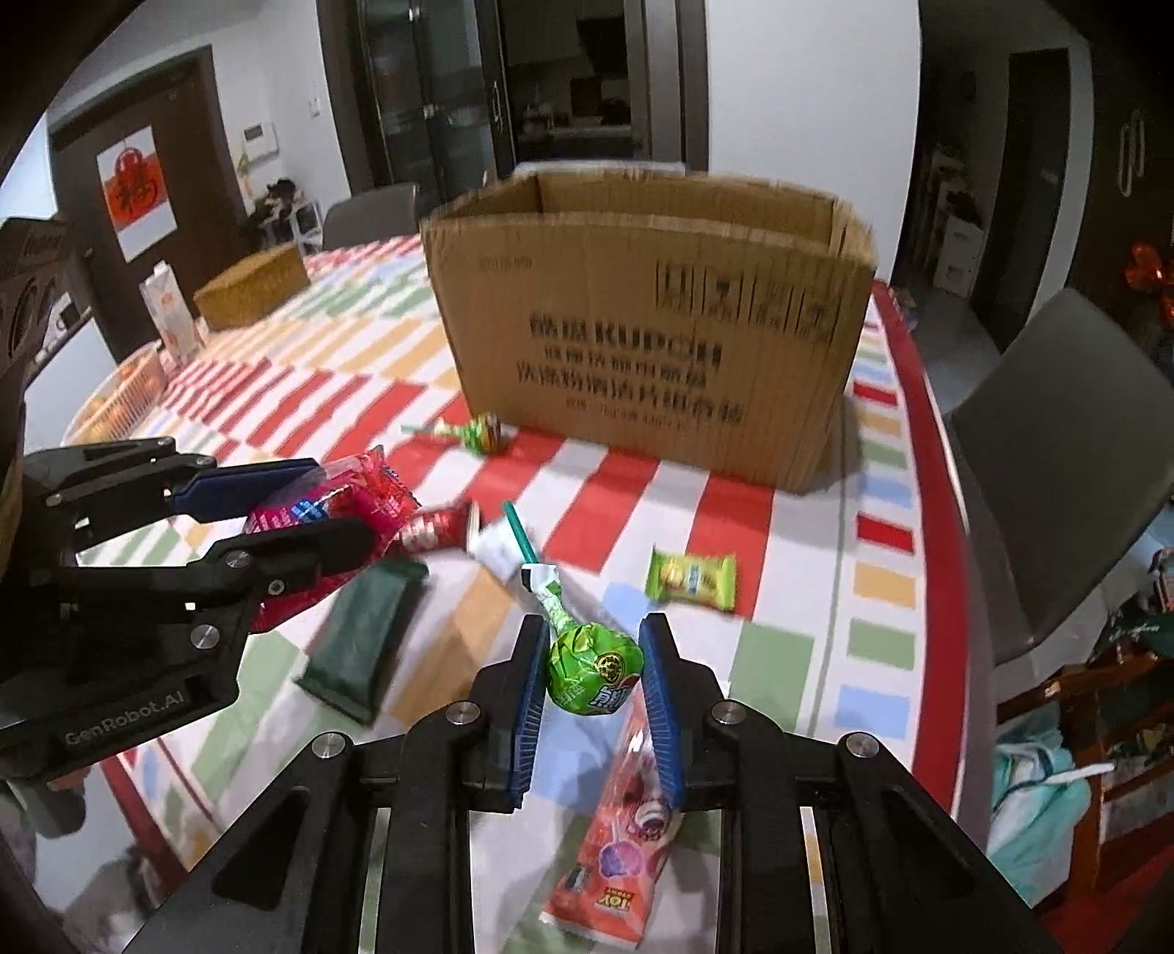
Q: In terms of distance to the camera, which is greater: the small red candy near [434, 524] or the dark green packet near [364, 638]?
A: The small red candy.
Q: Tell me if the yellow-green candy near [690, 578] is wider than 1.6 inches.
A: No.
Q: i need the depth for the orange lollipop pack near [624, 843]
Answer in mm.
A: About 136 millimeters.
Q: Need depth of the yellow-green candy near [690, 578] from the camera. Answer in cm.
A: About 21 centimeters.
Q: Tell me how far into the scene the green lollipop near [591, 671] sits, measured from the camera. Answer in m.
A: About 0.10 meters.
